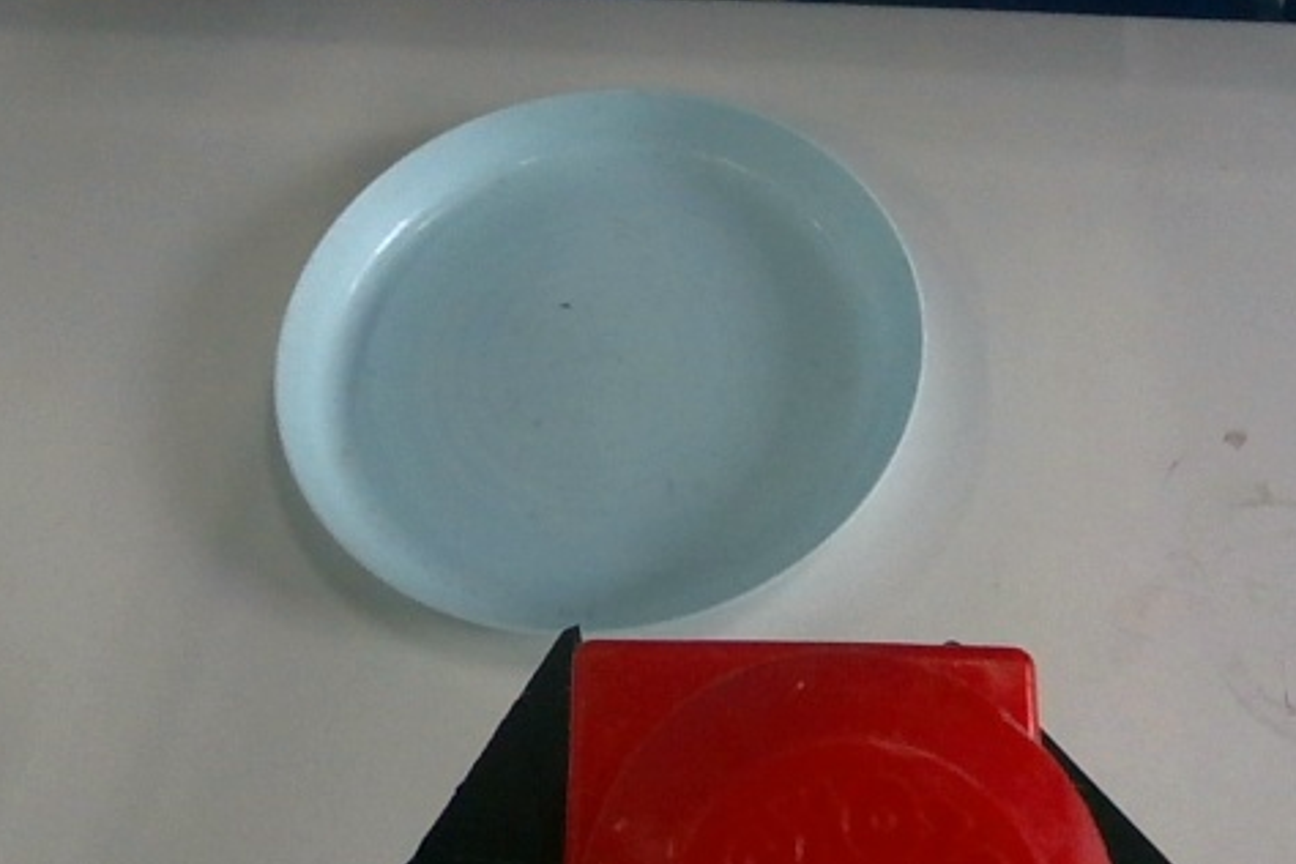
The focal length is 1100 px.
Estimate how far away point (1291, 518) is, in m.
0.287
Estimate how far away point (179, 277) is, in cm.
35.3
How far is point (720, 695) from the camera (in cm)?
7.1
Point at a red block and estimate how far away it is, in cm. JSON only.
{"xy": [838, 854], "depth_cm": 6.0}
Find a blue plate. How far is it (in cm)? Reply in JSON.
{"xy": [597, 354], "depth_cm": 32.4}
